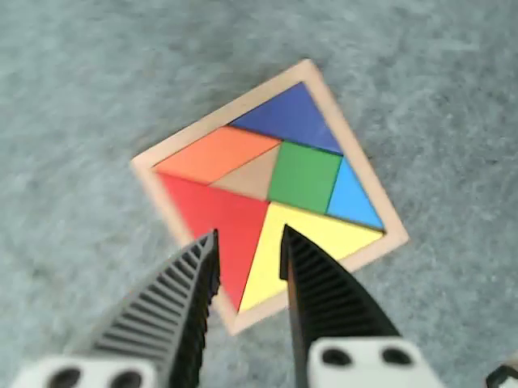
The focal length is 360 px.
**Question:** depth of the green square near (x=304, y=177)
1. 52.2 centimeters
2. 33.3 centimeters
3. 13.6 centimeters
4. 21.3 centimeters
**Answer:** 4. 21.3 centimeters

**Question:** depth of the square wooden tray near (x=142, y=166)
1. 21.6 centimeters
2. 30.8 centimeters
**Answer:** 1. 21.6 centimeters

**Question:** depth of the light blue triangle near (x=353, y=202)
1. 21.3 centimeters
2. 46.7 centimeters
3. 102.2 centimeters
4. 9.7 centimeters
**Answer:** 1. 21.3 centimeters

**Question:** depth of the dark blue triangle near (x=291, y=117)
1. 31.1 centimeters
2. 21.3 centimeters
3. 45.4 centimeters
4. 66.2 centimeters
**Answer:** 2. 21.3 centimeters

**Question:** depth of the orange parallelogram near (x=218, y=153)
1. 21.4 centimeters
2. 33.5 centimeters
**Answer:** 1. 21.4 centimeters

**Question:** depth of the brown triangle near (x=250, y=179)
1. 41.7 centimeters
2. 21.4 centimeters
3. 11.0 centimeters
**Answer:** 2. 21.4 centimeters

